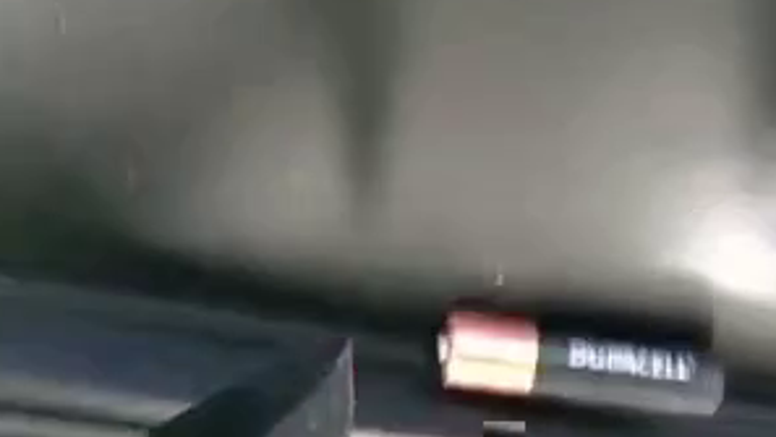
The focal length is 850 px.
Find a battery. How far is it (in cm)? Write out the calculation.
Location: (502, 354)
Edge pixels: (441, 348), (722, 379)
Apparent size = sqrt((722 - 441)**2 + (379 - 348)**2) = 283 px
True size ~ 4.7 cm
Distance = focal length * true size / apparent size = 850 * 4.7 / 283 = 14.1 cm
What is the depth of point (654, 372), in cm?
13.6
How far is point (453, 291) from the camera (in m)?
0.134
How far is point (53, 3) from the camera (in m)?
0.093
